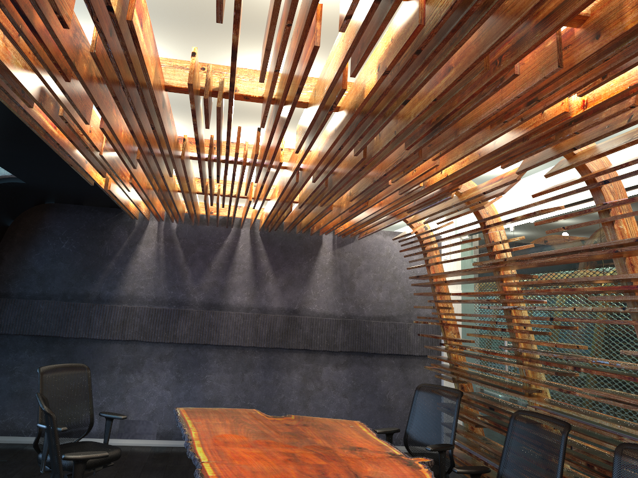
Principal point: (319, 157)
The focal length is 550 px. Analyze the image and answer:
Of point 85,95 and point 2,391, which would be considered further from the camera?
point 2,391

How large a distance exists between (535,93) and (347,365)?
6165mm

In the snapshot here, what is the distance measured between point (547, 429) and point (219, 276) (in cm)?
505

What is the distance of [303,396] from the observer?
25.0 ft

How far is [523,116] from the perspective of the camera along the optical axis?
2990 millimetres

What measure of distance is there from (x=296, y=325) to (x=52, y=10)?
6381mm

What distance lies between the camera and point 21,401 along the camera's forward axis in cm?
700

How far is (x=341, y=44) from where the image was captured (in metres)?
2.48

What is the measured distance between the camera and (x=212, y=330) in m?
7.60

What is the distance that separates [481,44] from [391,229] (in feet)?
30.8

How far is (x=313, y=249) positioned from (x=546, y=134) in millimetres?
5347

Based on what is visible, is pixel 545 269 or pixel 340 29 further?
pixel 545 269

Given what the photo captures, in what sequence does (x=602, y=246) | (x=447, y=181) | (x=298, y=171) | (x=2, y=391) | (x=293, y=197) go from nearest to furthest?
1. (x=602, y=246)
2. (x=447, y=181)
3. (x=298, y=171)
4. (x=293, y=197)
5. (x=2, y=391)

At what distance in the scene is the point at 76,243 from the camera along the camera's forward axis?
760cm

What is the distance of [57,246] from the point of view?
24.7 ft

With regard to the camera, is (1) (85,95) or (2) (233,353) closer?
(1) (85,95)

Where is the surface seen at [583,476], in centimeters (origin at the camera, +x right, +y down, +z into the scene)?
(207, 250, 427)

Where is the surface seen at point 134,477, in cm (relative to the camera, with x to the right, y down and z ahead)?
(-197, 342, 583)

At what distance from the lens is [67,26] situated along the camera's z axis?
225cm

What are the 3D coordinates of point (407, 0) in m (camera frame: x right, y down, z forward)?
(0.36, -0.64, 2.22)

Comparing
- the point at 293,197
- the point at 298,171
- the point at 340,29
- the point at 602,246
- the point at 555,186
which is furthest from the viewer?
the point at 293,197

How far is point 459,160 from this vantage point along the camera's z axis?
381 cm

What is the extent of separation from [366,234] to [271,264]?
1.45 metres
